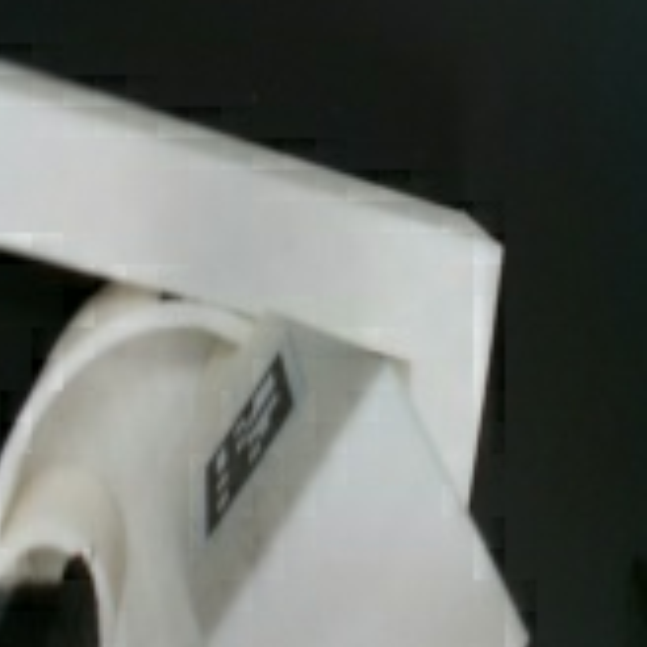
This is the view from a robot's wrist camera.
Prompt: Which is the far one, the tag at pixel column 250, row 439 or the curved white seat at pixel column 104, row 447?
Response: The farther one is the curved white seat.

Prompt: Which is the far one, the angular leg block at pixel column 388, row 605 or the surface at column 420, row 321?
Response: The farther one is the surface at column 420, row 321.

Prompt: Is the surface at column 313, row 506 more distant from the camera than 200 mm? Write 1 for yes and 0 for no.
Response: 0

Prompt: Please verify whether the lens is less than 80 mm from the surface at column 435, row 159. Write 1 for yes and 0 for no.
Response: 0

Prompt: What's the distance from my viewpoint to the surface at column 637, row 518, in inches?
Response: Approximately 8 in.

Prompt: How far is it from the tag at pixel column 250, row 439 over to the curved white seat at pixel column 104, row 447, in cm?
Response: Straight line: 7 cm.

